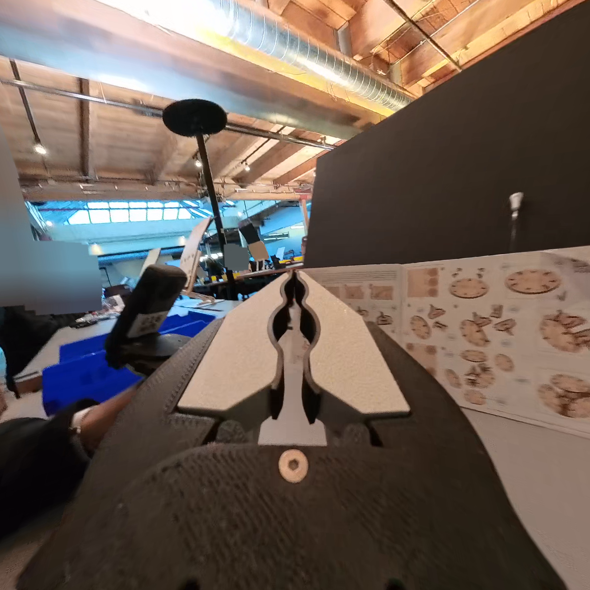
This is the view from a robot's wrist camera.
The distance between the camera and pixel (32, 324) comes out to 1527 millimeters.
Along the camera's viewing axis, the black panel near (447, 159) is 344 millimeters out.
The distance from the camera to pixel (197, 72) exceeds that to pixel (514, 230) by 2008 millimeters.
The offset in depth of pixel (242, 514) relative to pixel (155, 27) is -1962 millimeters.
